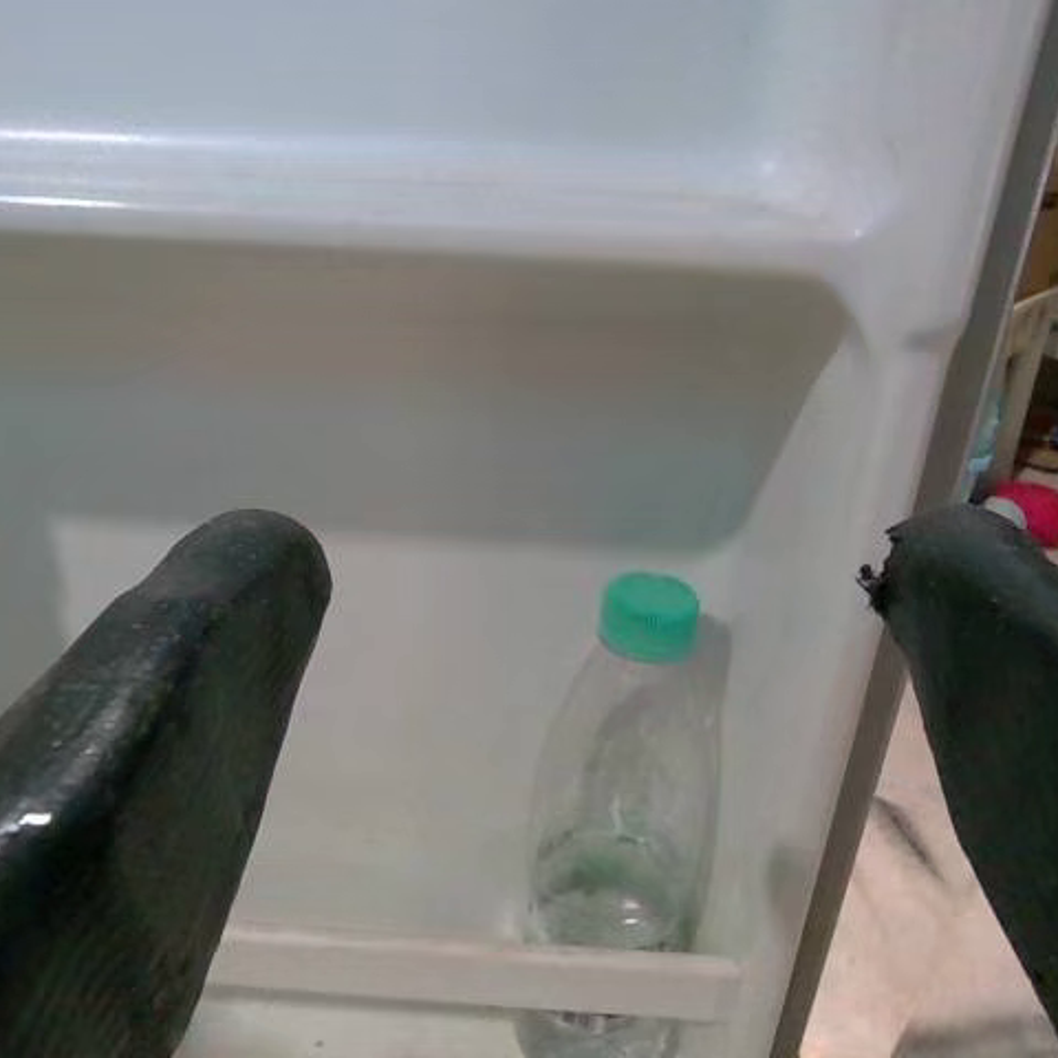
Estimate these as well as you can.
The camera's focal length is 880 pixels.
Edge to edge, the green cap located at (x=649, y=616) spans 29 millimetres.
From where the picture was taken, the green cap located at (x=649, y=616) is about 250 millimetres away.
